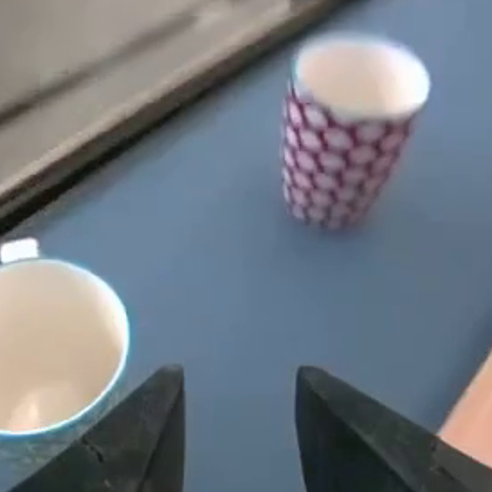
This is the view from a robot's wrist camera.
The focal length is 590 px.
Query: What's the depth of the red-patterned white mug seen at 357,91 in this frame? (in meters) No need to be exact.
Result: 0.34 meters
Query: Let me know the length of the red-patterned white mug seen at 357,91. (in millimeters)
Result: 121 millimeters
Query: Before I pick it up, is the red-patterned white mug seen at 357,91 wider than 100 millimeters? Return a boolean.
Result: false
